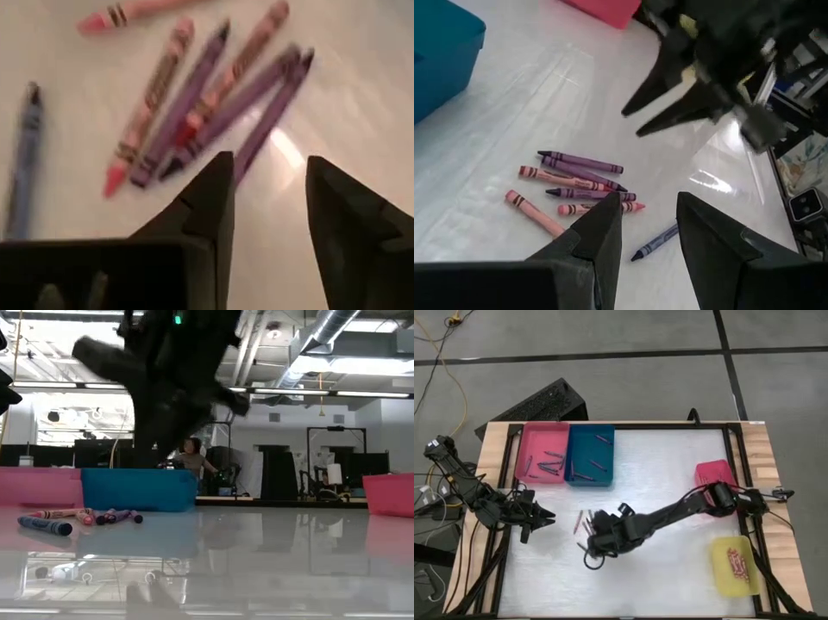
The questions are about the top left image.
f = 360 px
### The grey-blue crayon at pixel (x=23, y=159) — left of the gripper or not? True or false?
True

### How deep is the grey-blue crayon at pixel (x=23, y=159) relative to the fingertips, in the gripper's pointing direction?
0.060 metres

